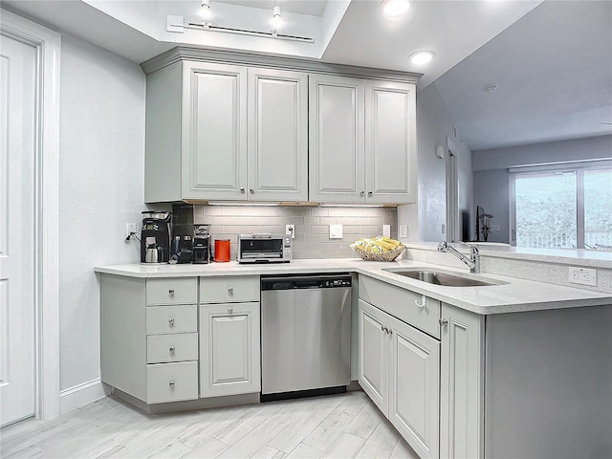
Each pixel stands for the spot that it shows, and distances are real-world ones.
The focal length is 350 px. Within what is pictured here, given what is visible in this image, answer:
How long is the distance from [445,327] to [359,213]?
1.75m

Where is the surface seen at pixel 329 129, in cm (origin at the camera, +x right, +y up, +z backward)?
(18, 76, -266)

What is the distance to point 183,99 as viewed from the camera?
2.42 metres

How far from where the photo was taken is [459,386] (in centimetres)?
133

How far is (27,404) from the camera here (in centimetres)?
208

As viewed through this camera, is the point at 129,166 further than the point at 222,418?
Yes

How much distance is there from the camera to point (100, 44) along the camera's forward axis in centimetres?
239

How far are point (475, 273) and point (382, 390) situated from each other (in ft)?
2.82

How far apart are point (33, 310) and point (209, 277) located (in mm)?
1075

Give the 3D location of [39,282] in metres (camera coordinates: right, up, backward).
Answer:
(-1.63, -0.32, -2.14)

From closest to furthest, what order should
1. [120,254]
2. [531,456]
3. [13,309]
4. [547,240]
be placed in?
1. [531,456]
2. [13,309]
3. [120,254]
4. [547,240]

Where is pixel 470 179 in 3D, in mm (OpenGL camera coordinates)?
(2094, 637, -4445)

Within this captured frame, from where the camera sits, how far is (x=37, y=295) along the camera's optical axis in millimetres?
2137

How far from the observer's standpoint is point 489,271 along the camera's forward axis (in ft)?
6.55

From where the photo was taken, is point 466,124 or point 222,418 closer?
point 222,418

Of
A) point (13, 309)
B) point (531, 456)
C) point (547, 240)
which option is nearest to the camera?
point (531, 456)

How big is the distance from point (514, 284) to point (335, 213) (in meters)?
1.63

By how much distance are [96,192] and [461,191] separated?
3.68m

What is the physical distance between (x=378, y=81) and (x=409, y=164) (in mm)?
697

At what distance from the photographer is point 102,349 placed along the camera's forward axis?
2396 mm

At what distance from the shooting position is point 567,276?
155 centimetres

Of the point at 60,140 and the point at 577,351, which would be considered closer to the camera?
the point at 577,351

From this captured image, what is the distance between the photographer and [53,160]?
2.17 meters
